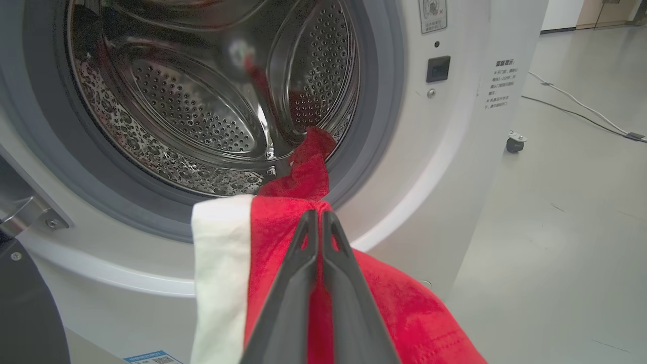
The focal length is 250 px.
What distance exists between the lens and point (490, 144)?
0.277 m

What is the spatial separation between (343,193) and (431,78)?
14.9cm

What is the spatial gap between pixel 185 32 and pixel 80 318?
0.487 m

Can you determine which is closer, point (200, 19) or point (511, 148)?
point (200, 19)

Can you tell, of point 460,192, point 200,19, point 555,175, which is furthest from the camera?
point 555,175

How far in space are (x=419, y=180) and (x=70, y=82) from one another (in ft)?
1.202

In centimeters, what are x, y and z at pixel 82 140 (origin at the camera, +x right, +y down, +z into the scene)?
(-22.9, -5.1, 22.3)

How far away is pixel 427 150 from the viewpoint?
0.264 meters

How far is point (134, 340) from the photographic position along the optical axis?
0.349 m

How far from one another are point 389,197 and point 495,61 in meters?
0.166

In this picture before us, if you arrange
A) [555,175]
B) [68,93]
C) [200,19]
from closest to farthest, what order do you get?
[68,93] < [200,19] < [555,175]

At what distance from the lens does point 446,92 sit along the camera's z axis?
23.4 centimetres

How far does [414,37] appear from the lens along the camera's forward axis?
0.674 feet

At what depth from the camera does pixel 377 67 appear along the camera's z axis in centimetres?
21.2

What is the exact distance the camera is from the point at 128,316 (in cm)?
30.9

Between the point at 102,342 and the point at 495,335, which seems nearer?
the point at 102,342

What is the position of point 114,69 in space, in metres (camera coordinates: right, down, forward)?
(-0.398, -0.238, 0.448)

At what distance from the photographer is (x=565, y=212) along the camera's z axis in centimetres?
67.7

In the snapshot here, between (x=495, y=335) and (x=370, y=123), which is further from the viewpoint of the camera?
(x=495, y=335)

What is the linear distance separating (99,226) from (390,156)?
312mm

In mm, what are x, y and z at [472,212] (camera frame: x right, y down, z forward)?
(209, 26, 342)

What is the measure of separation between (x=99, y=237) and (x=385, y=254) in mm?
348

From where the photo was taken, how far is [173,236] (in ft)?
0.893
